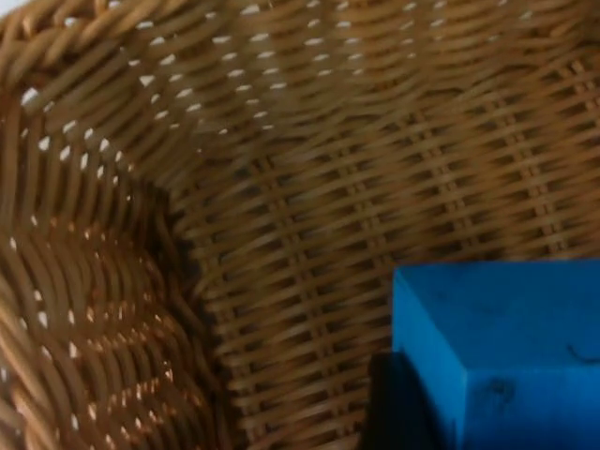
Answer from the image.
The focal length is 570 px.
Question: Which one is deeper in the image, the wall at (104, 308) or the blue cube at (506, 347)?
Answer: The wall

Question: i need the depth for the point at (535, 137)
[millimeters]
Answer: 167 millimeters

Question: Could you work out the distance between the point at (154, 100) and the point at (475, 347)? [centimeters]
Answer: 9.7 centimeters

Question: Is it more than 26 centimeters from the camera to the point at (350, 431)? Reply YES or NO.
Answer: NO

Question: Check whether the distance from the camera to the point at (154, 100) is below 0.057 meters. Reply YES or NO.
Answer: NO

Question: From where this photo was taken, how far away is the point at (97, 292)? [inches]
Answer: 5.3 inches

